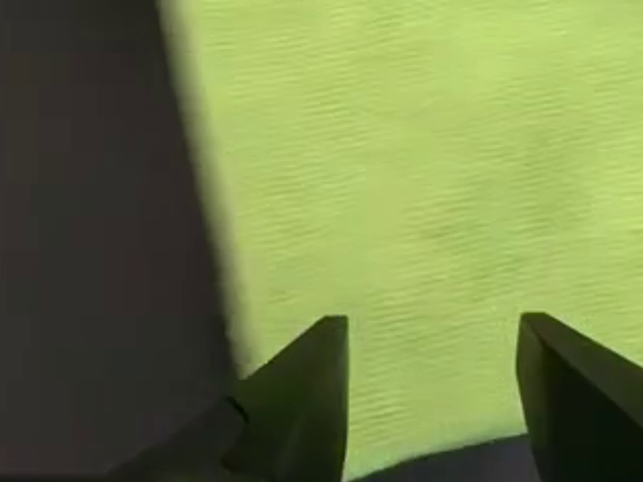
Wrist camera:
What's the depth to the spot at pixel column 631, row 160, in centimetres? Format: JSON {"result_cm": 17.5}
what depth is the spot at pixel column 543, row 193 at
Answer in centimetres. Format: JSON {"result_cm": 17.8}
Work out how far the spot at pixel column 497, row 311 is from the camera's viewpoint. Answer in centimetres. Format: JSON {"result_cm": 17.8}
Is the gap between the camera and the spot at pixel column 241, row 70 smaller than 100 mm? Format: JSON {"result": false}
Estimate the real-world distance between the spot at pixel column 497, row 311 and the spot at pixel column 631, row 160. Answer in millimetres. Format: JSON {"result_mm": 56}
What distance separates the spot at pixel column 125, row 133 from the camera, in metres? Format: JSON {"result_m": 0.194}
